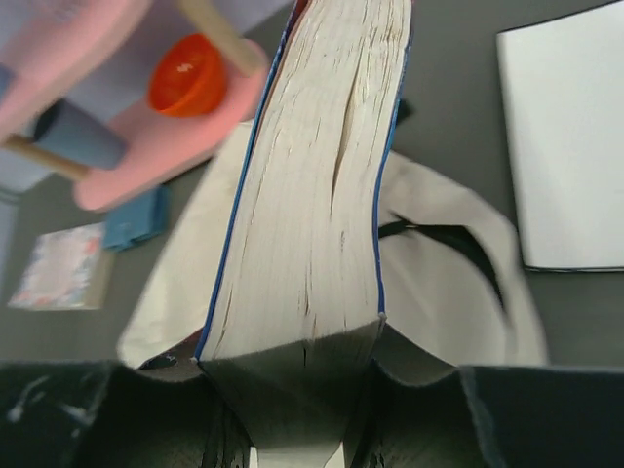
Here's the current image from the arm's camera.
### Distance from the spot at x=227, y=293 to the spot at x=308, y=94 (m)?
The distance is about 0.047 m.

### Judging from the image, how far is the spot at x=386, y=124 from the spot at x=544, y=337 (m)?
0.246 m or so.

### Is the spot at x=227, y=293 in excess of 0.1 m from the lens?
No

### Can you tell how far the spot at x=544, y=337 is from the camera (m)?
Around 0.260 m.

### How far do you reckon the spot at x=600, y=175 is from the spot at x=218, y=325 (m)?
I get 0.298 m.

